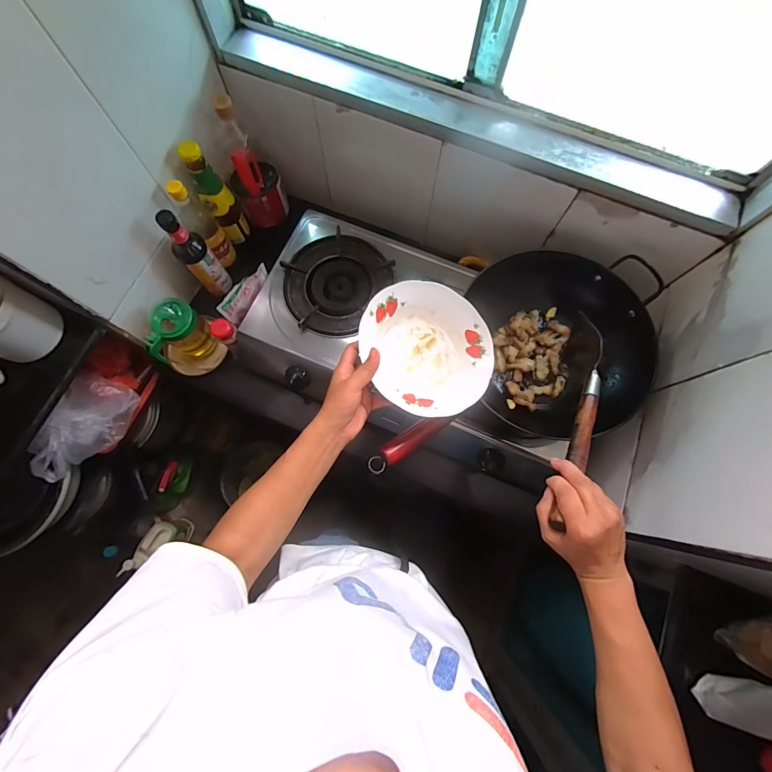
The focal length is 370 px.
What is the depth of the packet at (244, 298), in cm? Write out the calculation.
Edge pixels: (266, 267), (225, 318)
Real span ≈ 13.2 cm
Apparent span = √((266 - 225)² + (318 - 267)²) = 65 px
Depth = focal length · real span / apparent span = 370 · 13.2 / 65 = 75.1 cm
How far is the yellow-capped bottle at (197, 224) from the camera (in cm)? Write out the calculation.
Edge pixels: (166, 184), (235, 260)
Real span ≈ 21.5 cm
Apparent span = √((235 - 166)² + (260 - 184)²) = 103 px
Depth = focal length · real span / apparent span = 370 · 21.5 / 103 = 77.2 cm
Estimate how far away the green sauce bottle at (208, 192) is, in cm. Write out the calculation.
Edge pixels: (178, 143), (247, 239)
Real span ≈ 24.6 cm
Apparent span = √((247 - 178)² + (239 - 143)²) = 118 px
Depth = focal length · real span / apparent span = 370 · 24.6 / 118 = 77.1 cm
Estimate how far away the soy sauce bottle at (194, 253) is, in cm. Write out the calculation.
Edge pixels: (157, 212), (228, 292)
Real span ≈ 22.3 cm
Apparent span = √((228 - 157)² + (292 - 212)²) = 107 px
Depth = focal length · real span / apparent span = 370 · 22.3 / 107 = 77.1 cm
